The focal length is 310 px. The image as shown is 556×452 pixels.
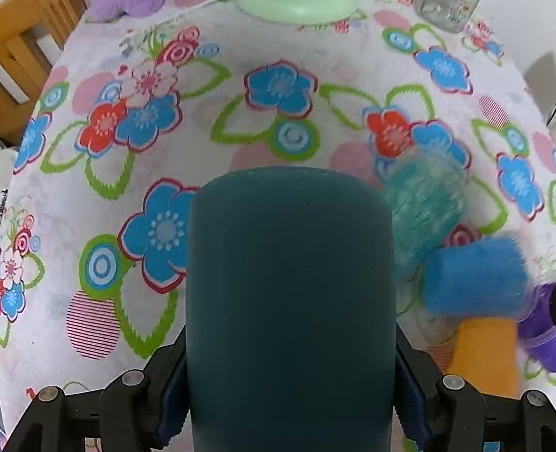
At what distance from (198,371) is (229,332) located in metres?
0.017

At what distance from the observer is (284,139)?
276 millimetres

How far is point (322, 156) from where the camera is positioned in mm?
271

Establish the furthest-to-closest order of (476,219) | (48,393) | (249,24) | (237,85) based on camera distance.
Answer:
(249,24) → (237,85) → (476,219) → (48,393)

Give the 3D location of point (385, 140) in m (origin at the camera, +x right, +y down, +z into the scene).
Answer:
(0.104, -0.084, 0.279)

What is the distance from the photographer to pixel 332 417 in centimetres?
6.8

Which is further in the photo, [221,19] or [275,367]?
[221,19]

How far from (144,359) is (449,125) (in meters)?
0.377

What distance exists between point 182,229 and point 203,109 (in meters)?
0.124

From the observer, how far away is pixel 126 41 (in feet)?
1.064

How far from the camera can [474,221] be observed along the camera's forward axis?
0.256 metres

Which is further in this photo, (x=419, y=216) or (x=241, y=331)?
(x=419, y=216)

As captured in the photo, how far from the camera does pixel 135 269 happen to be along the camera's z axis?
237 millimetres

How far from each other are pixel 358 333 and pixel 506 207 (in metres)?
0.294

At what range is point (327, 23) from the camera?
33.6 centimetres

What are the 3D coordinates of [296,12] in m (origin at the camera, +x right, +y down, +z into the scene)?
(0.020, -0.274, 0.326)

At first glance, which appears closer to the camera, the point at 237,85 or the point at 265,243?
the point at 265,243

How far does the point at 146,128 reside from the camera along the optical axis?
0.279 meters

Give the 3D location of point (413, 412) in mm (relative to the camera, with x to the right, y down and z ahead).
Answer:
(37, 51, 68)

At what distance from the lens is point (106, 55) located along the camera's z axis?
0.317 m

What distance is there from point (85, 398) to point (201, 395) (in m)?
0.037

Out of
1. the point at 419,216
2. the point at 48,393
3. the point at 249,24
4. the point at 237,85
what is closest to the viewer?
the point at 48,393

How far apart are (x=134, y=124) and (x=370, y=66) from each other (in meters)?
0.267
